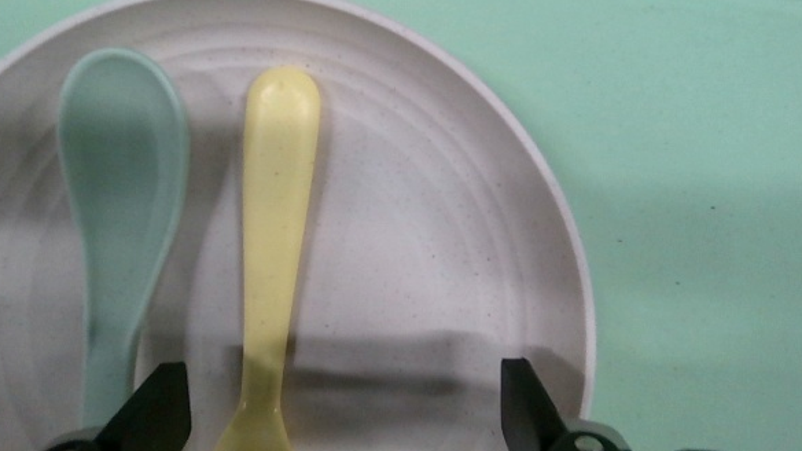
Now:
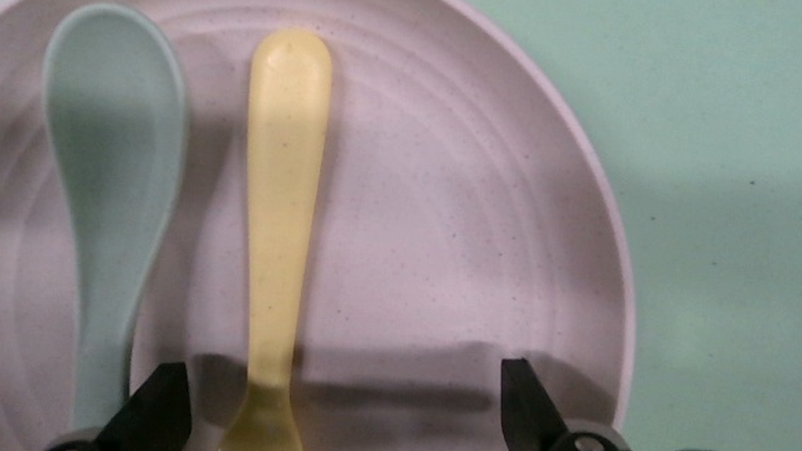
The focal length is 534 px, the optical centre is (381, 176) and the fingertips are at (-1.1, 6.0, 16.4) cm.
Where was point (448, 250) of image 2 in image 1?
[428, 270]
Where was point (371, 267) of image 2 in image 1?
[356, 285]
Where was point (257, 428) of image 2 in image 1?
[250, 431]
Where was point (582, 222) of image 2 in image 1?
[549, 246]
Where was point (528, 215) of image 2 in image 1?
[501, 238]
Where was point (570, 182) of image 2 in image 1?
[537, 209]
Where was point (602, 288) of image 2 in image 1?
[565, 299]
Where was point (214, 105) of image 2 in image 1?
[213, 135]
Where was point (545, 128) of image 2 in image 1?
[514, 160]
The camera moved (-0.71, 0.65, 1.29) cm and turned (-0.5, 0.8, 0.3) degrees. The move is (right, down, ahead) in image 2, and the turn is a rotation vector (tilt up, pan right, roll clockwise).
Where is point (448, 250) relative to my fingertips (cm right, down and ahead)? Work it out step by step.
Same point in image 1: (428, 270)
Lens distortion: small
With the camera's turn undone = (428, 270) rotated by (0.5, -0.8, -0.3) degrees = (421, 265)
Shift in x = 421 − 448 = -27 px
Pixels from centre = 421 − 381 = 40 px
Depth = (focal length × move right − pixels from centre × move ahead) / shift = (534 × (-0.71) − 40 × 1.29) / (-27) = (-379.14 − 51.6) / (-27) = -430.74 / (-27) = 16.0 cm
Right of the camera = (x − centre x) × depth / focal length = (448 − 381) × 16.0 / 534 = 2.0 cm
Down from the camera = (y − centre y) × depth / focal length = (250 − 176) × 16.0 / 534 = 2.2 cm
Offset = (right, down, depth) − fingertips = (2.0, 2.2, 16.0) − (-1.1, 6.0, 16.4) = (3.1, -3.8, -0.4) cm
Would the fingertips close on that exact spot? no
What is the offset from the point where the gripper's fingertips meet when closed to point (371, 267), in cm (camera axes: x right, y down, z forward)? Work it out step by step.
Same point in image 1: (356, 285)
Lens distortion: small
With the camera's turn undone = (356, 285) rotated by (0.5, -0.8, -0.3) degrees = (349, 280)
Shift in x = 349 − 371 = -22 px
Pixels from centre = 349 − 381 = -32 px
Depth = (focal length × move right − pixels from centre × move ahead) / shift = (534 × (-0.71) − (-32) × 1.29) / (-22) = (-379.14 − (-41.28)) / (-22) = -337.86 / (-22) = 15.4 cm
Right of the camera = (x − centre x) × depth / focal length = (371 − 381) × 15.4 / 534 = -0.3 cm
Down from the camera = (y − centre y) × depth / focal length = (267 − 176) × 15.4 / 534 = 2.6 cm
Offset = (right, down, depth) − fingertips = (-0.3, 2.6, 15.4) − (-1.1, 6.0, 16.4) = (0.8, -3.4, -1.0) cm
Would the fingertips close on that exact spot? no
